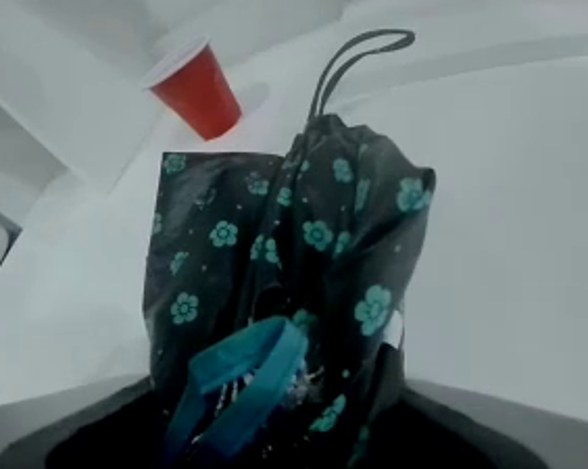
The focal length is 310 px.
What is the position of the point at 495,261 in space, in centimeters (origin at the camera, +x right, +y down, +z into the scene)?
(8.8, 1.2, 12.7)

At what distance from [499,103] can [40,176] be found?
2.310 ft

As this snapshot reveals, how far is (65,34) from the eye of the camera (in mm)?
288

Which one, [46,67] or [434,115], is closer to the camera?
[434,115]

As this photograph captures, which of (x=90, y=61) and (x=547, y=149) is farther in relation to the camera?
(x=90, y=61)

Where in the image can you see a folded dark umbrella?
(288, 251)

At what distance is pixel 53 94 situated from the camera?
27.8cm

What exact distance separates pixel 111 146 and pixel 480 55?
16.04 inches

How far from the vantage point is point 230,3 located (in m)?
0.391

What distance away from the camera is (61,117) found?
0.949ft

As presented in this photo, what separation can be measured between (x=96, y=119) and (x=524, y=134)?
1.396ft

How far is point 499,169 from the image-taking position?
0.500 ft

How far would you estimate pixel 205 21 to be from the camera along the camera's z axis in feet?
1.366

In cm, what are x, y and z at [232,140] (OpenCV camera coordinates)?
(-5.7, -8.9, 28.6)

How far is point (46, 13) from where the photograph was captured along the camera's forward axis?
0.262 meters

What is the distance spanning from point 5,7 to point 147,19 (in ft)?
0.762

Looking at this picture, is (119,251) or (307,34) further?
(307,34)

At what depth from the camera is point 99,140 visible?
336 millimetres
